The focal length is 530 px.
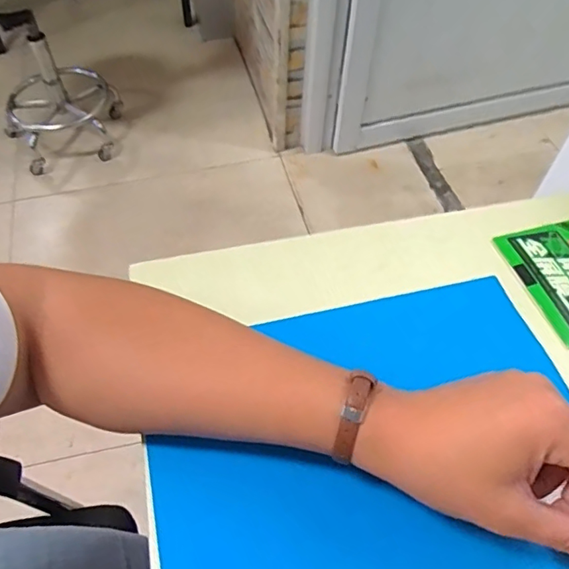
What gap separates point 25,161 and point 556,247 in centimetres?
152.8

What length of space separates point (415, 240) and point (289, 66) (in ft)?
3.75

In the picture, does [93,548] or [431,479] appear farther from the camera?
[93,548]

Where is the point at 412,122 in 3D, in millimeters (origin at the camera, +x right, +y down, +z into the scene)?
(382, -487, 1625)

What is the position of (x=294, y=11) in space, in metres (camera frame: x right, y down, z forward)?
(0.022, -0.690, 1.345)

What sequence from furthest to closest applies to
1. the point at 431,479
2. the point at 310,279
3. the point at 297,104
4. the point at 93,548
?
1. the point at 297,104
2. the point at 93,548
3. the point at 310,279
4. the point at 431,479

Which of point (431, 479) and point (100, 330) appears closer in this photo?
point (431, 479)

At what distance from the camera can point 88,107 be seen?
1.62 meters

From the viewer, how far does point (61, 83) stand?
1.59 metres

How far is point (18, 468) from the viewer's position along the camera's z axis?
527mm

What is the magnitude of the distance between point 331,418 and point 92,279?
0.580ft

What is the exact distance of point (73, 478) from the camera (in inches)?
41.47

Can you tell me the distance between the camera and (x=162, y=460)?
327mm

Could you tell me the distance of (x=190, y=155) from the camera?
1.52 m

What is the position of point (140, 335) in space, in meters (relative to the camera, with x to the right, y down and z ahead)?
(-0.086, 0.030, 0.305)

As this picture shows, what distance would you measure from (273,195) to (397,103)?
1.474 feet

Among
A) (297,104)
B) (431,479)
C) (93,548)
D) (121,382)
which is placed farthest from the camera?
(297,104)

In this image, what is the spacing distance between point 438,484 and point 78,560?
0.35 meters

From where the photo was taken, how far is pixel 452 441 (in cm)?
26.7

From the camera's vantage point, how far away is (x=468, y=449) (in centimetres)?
26.5

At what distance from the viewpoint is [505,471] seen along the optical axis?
263 millimetres

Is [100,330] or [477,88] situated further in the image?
[477,88]

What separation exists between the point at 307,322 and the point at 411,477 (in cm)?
15.1
